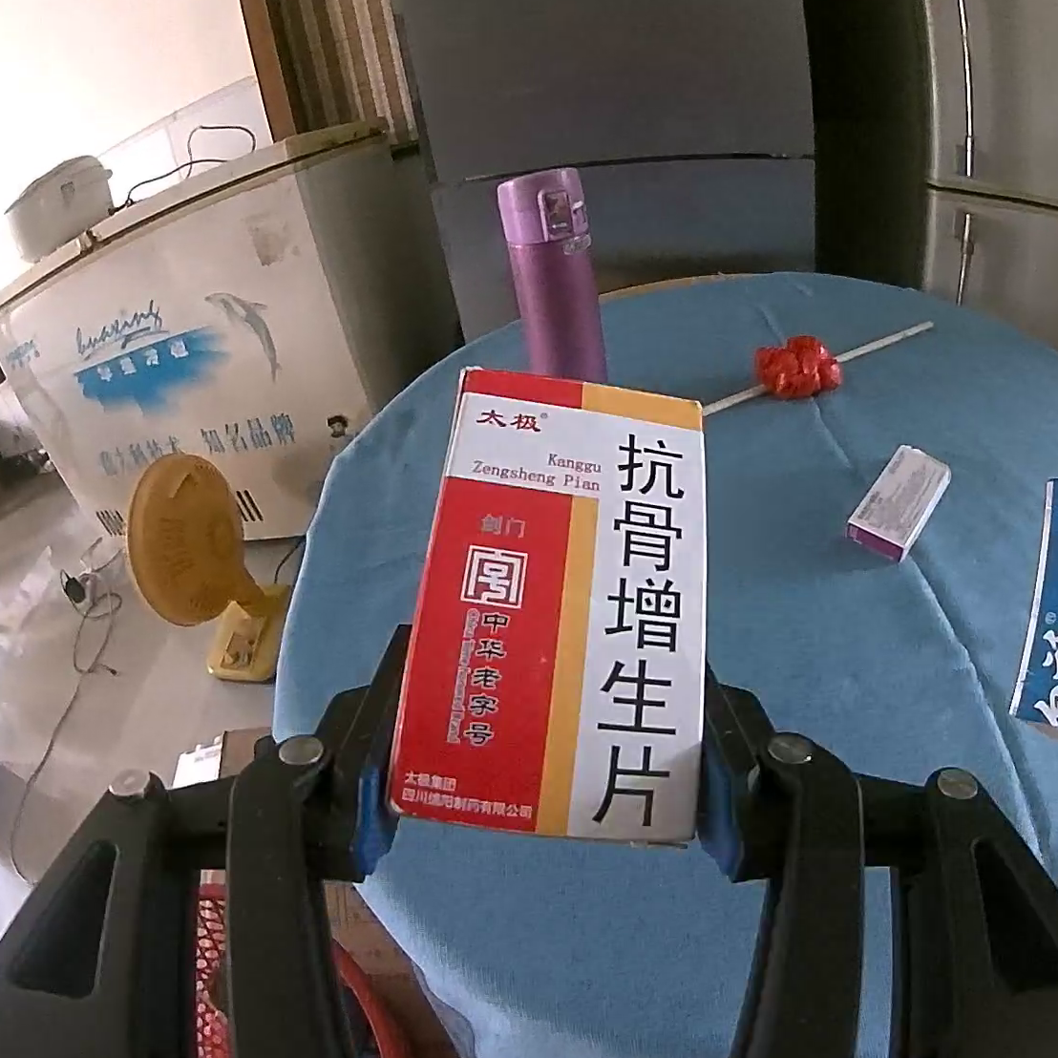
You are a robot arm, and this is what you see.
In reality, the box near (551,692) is five centimetres wide.
